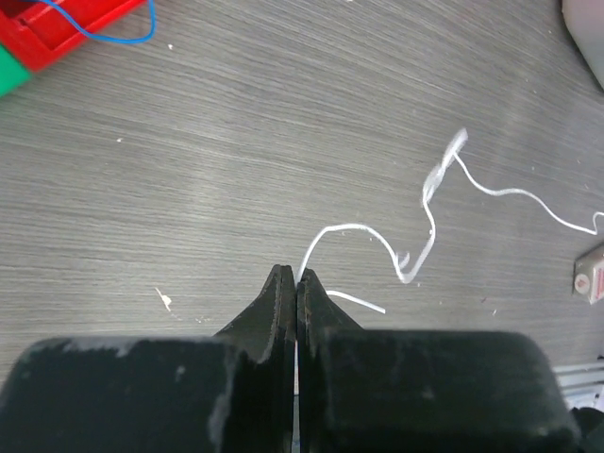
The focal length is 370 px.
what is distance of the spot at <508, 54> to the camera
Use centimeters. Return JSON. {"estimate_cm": 39.1}
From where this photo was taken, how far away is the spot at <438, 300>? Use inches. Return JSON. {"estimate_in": 17.4}
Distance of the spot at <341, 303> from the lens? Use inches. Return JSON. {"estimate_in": 14.8}
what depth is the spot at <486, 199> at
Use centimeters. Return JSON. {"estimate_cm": 43.3}
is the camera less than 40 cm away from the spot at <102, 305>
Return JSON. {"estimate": true}
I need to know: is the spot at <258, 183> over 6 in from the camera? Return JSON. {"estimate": true}
